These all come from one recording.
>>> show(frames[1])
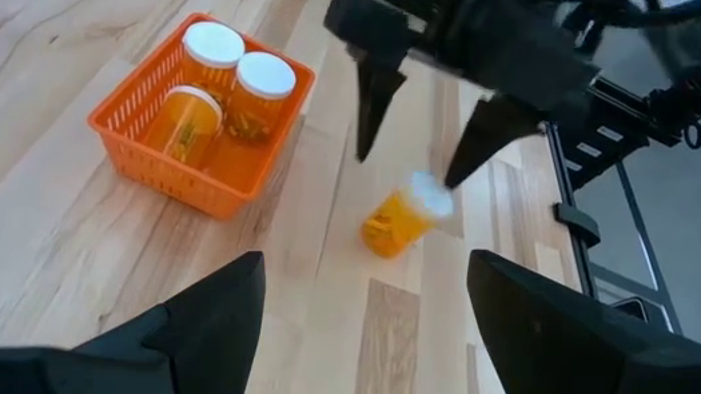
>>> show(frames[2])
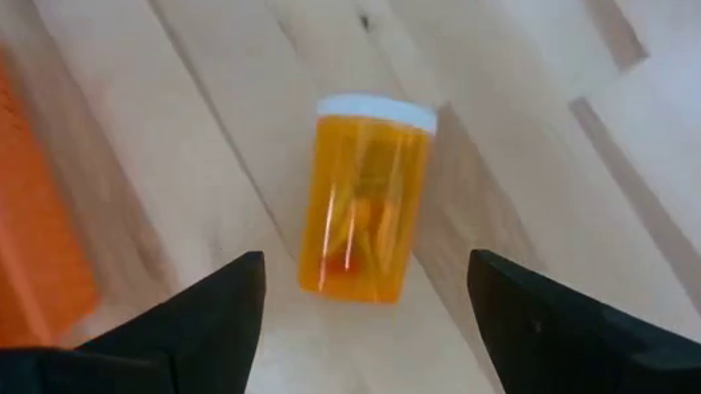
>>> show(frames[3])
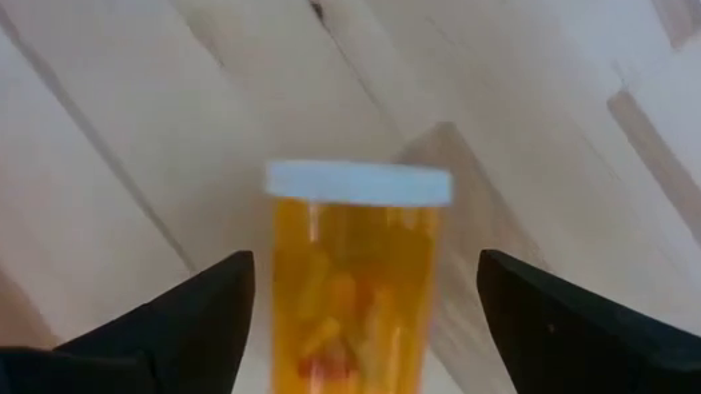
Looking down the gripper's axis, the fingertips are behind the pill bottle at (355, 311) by 0.007 m.
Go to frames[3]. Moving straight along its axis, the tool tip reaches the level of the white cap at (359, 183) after 0.021 m.
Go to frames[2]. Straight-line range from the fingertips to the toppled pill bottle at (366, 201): 0.046 m.
